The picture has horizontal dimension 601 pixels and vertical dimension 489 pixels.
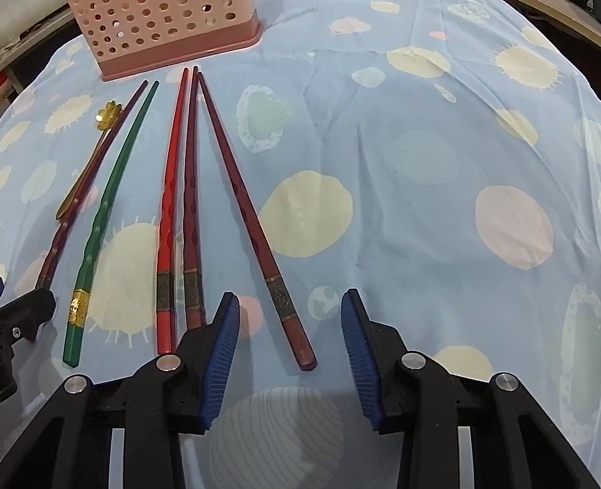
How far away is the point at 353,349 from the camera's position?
102 mm

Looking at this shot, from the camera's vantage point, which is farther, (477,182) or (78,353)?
(477,182)

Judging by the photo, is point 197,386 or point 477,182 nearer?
point 197,386

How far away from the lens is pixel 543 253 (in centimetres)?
12.3

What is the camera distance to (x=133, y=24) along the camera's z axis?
0.726ft

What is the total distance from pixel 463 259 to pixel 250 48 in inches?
9.88

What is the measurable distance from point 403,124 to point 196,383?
0.17 m

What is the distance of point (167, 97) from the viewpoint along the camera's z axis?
226 millimetres

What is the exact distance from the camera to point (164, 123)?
0.21 m

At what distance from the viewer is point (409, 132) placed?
0.17m

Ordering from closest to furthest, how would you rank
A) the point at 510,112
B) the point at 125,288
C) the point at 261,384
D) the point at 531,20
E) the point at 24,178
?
1. the point at 261,384
2. the point at 125,288
3. the point at 510,112
4. the point at 24,178
5. the point at 531,20

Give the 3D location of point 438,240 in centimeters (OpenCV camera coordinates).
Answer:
(6.3, -0.1, 13.7)

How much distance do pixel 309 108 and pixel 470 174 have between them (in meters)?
0.11

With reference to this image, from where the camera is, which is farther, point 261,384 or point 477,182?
point 477,182

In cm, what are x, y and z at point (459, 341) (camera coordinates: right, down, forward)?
(6.3, 4.0, 11.4)

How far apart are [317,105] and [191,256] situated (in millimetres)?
123

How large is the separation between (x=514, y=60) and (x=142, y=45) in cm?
35.3

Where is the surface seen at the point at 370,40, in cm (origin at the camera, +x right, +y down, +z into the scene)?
(6.3, -17.7, 23.6)

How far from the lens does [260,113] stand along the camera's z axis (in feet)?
0.64

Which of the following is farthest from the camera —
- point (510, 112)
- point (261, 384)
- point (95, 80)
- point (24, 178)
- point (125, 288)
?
point (95, 80)

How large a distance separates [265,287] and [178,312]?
41 mm

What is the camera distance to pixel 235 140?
0.609 feet

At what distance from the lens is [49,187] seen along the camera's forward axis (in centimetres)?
19.4
